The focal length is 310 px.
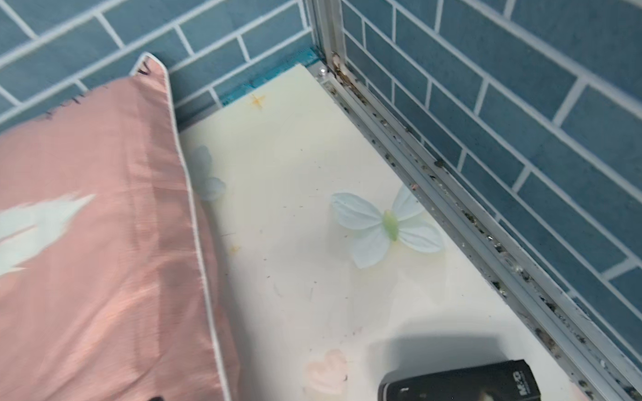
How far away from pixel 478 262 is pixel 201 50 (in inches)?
15.44

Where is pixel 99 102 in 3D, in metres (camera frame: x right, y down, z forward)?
(-0.224, -0.091, 0.314)

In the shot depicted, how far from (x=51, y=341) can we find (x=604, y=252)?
0.413 meters

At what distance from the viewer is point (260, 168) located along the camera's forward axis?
0.362 meters

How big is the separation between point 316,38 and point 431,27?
0.707 feet

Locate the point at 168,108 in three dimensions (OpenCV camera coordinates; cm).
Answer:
(-16.8, -9.3, 34.3)

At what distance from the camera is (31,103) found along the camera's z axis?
0.337 meters

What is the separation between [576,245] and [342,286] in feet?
0.641

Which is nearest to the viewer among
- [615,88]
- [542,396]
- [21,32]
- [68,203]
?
[615,88]

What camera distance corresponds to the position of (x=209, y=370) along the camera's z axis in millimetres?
208

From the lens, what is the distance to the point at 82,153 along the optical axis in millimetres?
286

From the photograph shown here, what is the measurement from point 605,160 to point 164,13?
421 millimetres

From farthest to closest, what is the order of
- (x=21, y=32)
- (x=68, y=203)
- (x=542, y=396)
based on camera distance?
(x=21, y=32)
(x=68, y=203)
(x=542, y=396)

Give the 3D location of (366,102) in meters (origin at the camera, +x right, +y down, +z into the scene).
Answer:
(0.063, -0.125, 0.445)

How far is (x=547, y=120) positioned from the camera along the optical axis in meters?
0.233

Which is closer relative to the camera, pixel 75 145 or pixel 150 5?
pixel 75 145

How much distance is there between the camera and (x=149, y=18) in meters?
0.349

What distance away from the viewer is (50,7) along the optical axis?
30.0 centimetres

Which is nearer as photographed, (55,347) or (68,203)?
(55,347)

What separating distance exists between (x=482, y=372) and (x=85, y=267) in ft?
0.990

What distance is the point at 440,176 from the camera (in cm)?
37.9

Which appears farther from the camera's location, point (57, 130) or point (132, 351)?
point (57, 130)

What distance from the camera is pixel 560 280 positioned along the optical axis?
297mm
